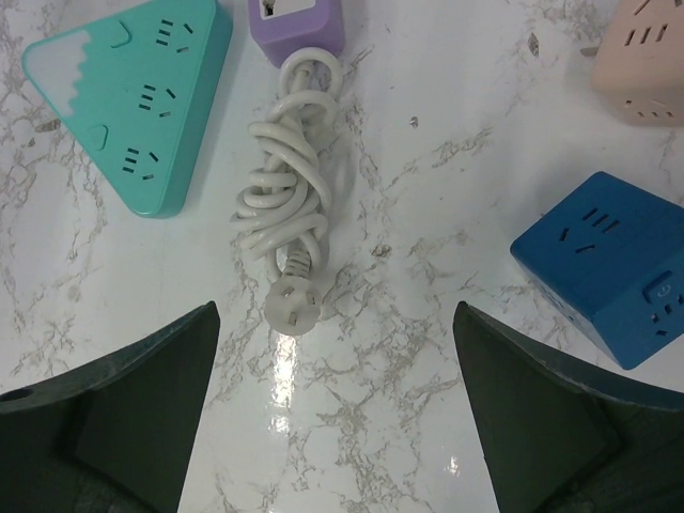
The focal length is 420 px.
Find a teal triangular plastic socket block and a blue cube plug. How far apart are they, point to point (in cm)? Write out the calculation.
Teal triangular plastic socket block: pixel (129, 79), depth ≈ 26.5 cm
Blue cube plug: pixel (604, 255), depth ≈ 17.7 cm
Gap across the image ≈ 27.2 cm
Depth gap = 26.5 - 17.7 = 8.8 cm
Distance = √(gap across the image² + depth gap²) = √(27.2² + 8.8²) = 28.6 cm
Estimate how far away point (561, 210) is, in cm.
20.4
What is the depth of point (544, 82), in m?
0.24
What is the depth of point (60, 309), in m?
0.33
